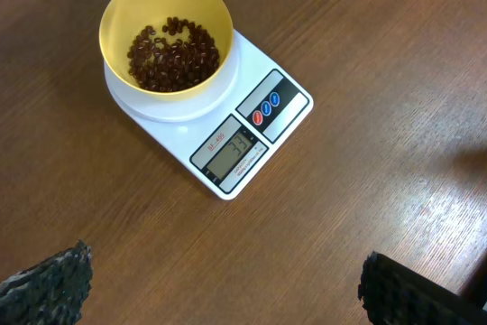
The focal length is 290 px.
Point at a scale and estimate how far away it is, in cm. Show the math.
Position in the image: (224, 129)
Opposite edges: (159, 142), (249, 42)
Size in pixels = √((249 - 159)² + (142 - 42)²) = 135 px
Physical size ≈ 15.1 cm
Distance from the camera = focal length · physical size / size in pixels = 290 · 15.1 / 135 = 32.4 cm
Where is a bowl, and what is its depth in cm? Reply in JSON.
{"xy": [129, 13], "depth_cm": 28.3}
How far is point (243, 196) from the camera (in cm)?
32.0
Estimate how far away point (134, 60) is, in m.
0.30
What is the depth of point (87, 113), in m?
0.33
